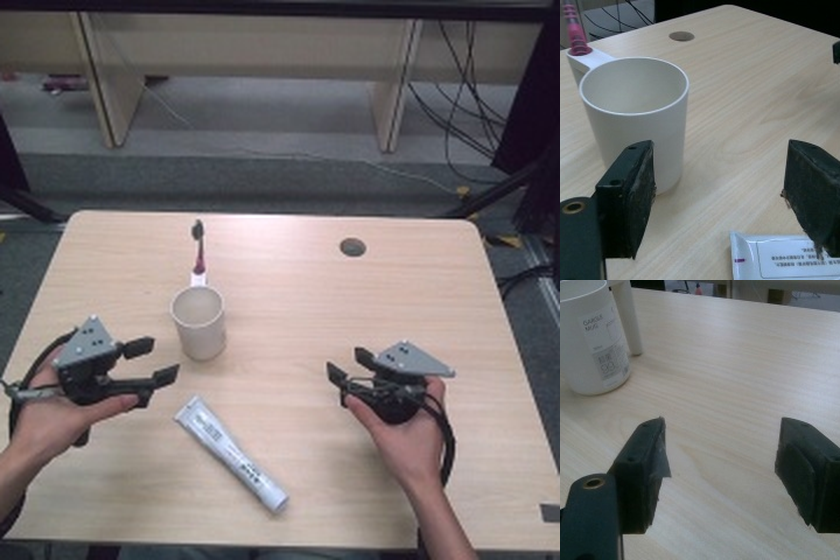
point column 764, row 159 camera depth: 10.3 in
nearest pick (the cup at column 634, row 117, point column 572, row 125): The cup at column 634, row 117
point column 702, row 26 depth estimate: 21.0 in
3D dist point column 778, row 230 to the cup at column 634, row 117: 5.8 in
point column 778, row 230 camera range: 8.1 in
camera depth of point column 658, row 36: 18.9 in
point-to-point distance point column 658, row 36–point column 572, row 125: 10.8 in
